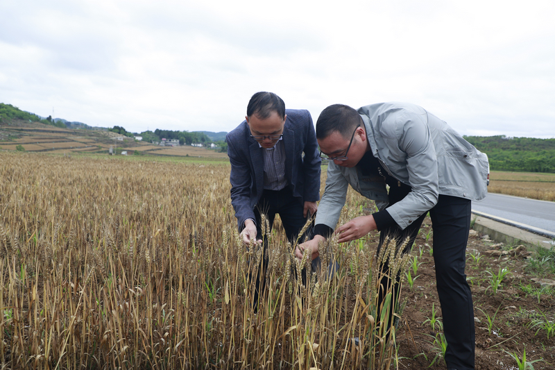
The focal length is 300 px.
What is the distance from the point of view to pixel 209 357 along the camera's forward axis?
5.52 feet

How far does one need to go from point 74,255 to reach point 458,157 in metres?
3.01

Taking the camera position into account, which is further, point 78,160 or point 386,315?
point 78,160

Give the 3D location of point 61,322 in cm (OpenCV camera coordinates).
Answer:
(-120, 76, 167)

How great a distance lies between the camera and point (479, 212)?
24.4ft

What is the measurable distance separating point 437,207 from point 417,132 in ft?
1.65

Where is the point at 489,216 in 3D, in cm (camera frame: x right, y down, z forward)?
(480, 71, 682)

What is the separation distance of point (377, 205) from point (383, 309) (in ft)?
3.58

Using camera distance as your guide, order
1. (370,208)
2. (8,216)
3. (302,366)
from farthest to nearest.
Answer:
(370,208) > (8,216) > (302,366)

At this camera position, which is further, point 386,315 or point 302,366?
point 386,315

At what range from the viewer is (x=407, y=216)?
1875 millimetres

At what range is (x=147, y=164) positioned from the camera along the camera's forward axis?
1978 centimetres

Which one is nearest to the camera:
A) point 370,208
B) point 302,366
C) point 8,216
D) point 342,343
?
point 302,366

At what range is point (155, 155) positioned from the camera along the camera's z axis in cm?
5438

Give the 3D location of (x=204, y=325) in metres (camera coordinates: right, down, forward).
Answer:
(-0.38, 0.73, 1.55)

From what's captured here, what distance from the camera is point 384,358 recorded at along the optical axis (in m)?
1.63

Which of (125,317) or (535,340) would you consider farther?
(535,340)

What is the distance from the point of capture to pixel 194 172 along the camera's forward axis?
14.3 m

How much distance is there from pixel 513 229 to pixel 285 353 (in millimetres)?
5039

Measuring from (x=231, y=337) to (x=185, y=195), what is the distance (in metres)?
4.97

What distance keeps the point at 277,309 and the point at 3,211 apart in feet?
12.2

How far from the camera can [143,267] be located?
2018 millimetres

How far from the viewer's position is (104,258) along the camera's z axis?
2.40 metres
